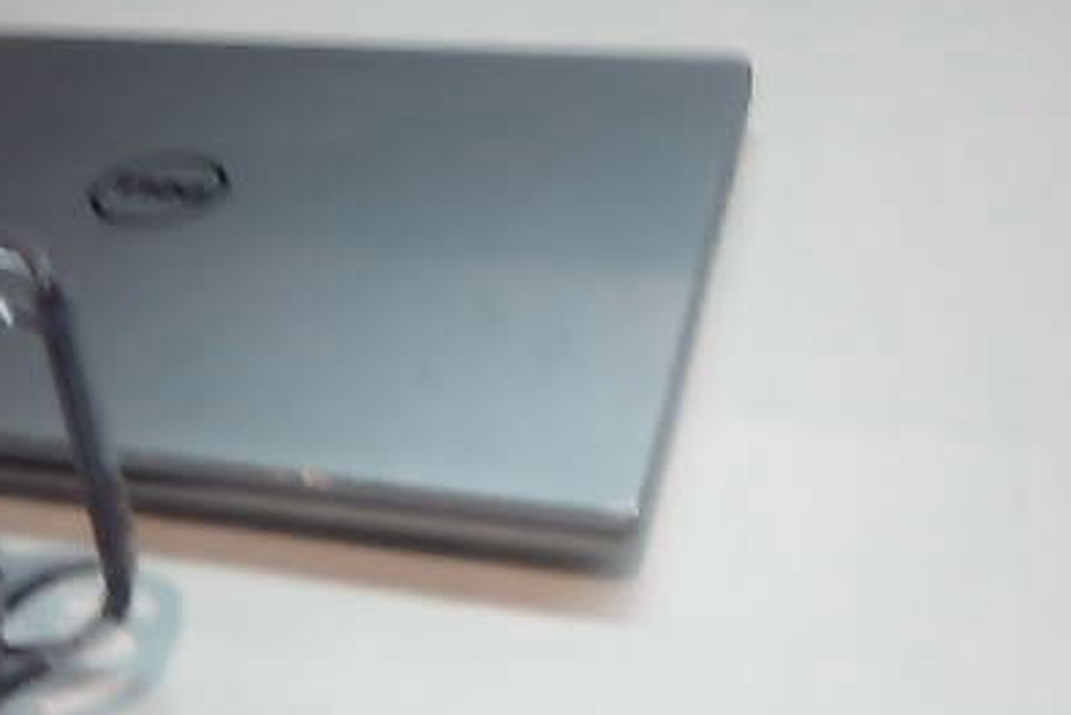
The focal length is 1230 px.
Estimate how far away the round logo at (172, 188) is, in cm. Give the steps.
Real size ~ 4.2 cm
Opposite edges: (91, 188), (226, 188)
Size in the image = 226 - 91 = 135 px
Distance from the camera = focal length * real size / size in the image = 1230 * 4.2 / 135 = 38.3 cm
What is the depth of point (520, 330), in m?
0.293
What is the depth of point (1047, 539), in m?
0.255
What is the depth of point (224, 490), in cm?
26.6
